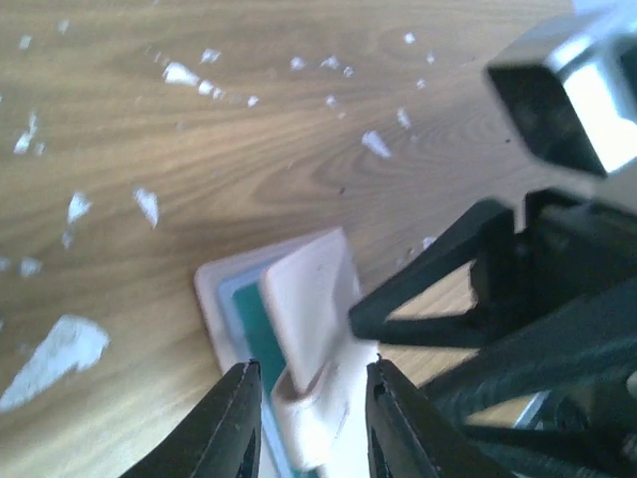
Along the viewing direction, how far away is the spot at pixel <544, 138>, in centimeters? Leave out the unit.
13.4

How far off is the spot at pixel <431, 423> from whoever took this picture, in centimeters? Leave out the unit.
6.4

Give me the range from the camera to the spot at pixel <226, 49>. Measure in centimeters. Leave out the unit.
19.1

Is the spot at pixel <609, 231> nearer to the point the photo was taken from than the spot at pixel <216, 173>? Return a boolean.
True

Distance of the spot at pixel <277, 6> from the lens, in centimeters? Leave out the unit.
21.4

